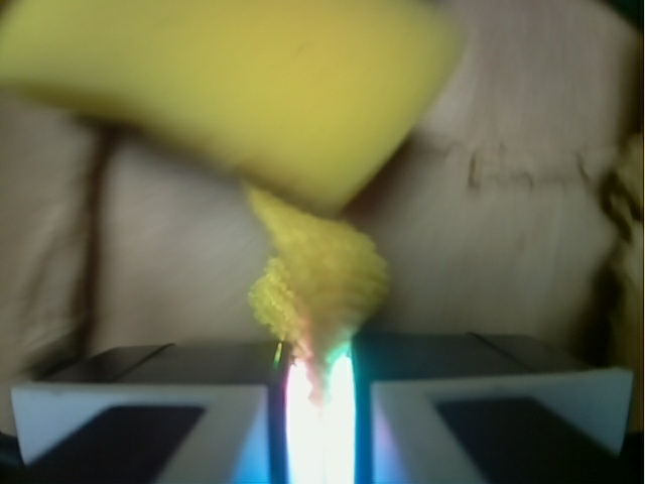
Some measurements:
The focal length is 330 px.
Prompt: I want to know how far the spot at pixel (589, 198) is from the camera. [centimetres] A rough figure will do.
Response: 7 centimetres

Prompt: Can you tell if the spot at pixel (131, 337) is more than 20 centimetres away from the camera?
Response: No

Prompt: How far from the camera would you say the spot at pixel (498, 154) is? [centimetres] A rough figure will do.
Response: 8 centimetres

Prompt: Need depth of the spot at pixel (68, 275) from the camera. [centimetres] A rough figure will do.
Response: 9 centimetres

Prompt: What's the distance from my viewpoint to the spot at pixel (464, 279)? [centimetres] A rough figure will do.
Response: 8 centimetres

